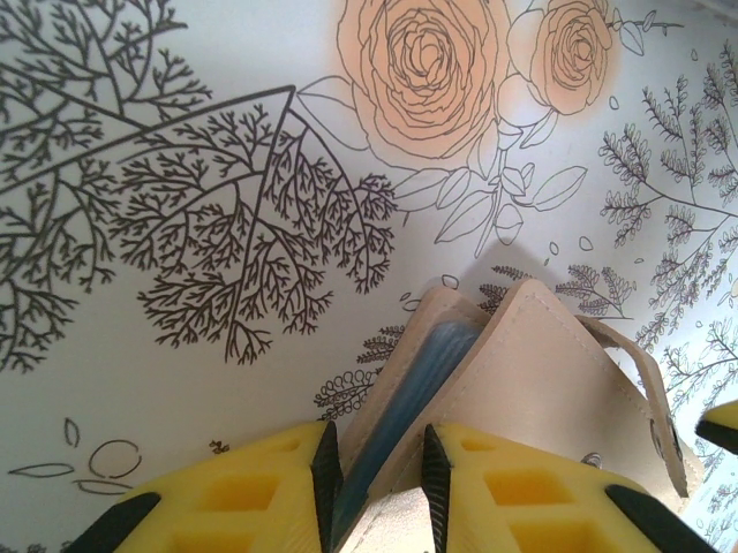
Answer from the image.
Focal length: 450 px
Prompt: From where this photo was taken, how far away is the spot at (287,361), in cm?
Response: 8.5 cm

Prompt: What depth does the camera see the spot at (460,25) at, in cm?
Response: 8.7 cm

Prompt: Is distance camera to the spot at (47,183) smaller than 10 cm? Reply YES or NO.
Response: YES

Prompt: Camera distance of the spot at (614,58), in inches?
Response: 4.4 in

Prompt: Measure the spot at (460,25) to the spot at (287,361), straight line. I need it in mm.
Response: 73 mm

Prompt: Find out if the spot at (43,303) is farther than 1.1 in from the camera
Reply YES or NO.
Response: YES

